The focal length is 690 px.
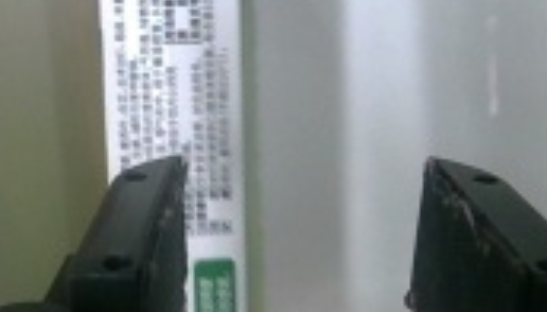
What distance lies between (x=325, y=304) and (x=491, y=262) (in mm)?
162

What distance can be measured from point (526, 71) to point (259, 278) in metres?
0.114

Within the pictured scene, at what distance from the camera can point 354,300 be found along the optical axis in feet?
0.792

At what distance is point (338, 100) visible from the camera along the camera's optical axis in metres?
0.236

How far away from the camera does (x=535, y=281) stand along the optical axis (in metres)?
0.076

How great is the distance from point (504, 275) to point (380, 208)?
6.25 inches

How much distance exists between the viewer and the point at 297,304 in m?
0.241

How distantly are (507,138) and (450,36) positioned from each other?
0.129ft

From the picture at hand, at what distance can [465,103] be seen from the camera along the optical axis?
0.777ft

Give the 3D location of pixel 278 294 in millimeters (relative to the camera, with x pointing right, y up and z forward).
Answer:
(1, -48, 240)

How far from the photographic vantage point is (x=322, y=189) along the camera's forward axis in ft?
0.780

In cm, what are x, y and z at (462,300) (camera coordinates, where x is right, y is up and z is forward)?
(2.5, -1.9, 9.1)

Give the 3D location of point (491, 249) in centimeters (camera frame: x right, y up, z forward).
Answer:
(2.6, -1.1, 8.4)

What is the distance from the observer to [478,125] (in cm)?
23.7

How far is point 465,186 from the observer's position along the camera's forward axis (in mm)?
97

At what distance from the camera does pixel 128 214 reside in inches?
3.56
